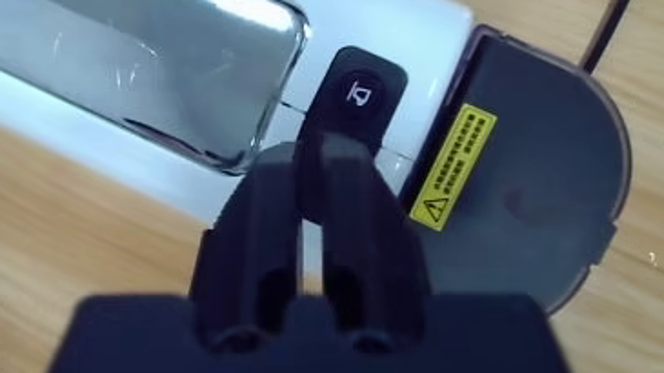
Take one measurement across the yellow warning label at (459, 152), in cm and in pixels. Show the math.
Real size ≈ 4.5 cm
Edge pixels: (424, 225), (481, 109)
Size in pixels = sqrt((481 - 424)^2 + (225 - 109)^2) = 129 px
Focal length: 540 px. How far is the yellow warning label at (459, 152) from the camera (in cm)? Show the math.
Depth = focal length * real size / size in pixels = 540 * 4.5 / 129 = 18.8 cm
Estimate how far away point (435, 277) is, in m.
0.194
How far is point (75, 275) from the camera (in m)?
0.399
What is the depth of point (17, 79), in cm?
16.2
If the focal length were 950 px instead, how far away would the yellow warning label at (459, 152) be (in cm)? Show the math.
Depth = focal length * real size / size in pixels = 950 * 4.5 / 129 = 33.1 cm
